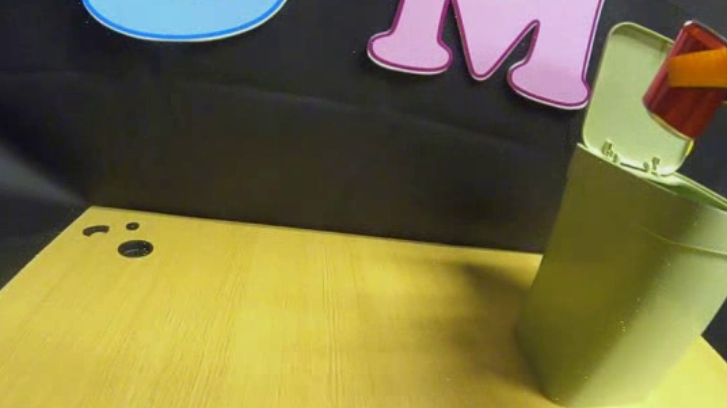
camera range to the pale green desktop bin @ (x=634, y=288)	13.4 in
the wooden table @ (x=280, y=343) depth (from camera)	17.5 in
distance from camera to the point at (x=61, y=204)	24.2 in
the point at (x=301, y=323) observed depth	19.4 in
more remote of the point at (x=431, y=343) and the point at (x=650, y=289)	the point at (x=431, y=343)
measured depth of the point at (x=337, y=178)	25.9 in
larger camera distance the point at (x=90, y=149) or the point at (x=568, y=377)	the point at (x=90, y=149)
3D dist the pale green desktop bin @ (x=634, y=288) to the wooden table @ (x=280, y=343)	14.7 in
